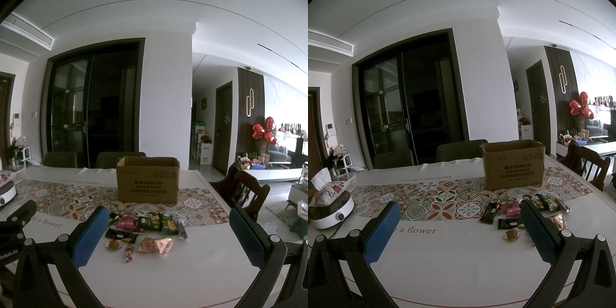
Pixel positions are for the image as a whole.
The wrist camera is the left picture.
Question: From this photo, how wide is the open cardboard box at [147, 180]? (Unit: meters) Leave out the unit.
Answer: 0.227

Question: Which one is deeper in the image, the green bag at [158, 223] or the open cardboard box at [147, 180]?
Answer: open cardboard box

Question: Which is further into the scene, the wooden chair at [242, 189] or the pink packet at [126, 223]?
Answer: wooden chair

